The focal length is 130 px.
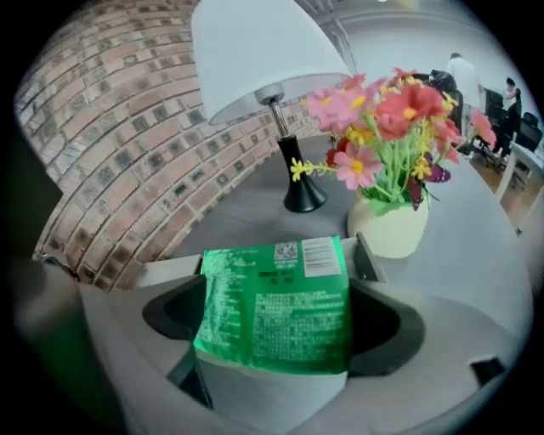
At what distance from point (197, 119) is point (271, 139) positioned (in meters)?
0.402

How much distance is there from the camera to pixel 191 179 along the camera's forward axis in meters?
0.379

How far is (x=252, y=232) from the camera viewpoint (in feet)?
0.895

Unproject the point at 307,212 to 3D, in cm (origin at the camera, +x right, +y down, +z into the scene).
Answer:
(6.9, -0.4, 25.2)

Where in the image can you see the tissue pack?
(277, 307)

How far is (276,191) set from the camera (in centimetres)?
35.7

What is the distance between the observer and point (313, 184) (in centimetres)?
24.8

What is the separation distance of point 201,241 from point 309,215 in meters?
0.287

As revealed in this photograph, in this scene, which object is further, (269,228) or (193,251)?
(193,251)

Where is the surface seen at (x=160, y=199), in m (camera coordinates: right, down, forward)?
(-0.339, -0.047, 0.311)

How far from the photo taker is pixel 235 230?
0.299 meters

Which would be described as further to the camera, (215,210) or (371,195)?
(215,210)

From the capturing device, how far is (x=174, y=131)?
0.301 metres

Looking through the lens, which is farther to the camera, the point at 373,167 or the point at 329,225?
the point at 329,225

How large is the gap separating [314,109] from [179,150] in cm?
43.2

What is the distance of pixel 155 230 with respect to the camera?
0.308 meters

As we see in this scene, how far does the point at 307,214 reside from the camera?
9.76 inches

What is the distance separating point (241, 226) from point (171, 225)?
25.3 centimetres
